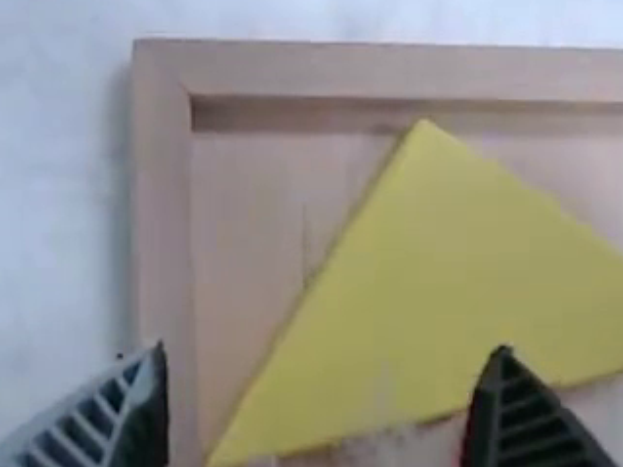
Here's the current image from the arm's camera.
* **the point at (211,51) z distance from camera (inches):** 6
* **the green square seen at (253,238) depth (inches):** Can't see any green square.
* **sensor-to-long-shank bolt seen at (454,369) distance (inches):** Long-shank bolt not found.
